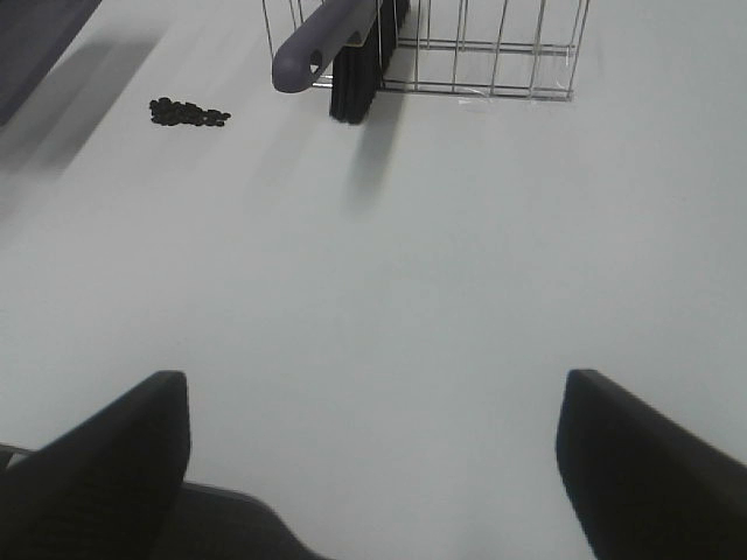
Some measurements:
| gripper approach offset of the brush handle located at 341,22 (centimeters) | 36.6 |
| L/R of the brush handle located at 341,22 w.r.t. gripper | left |
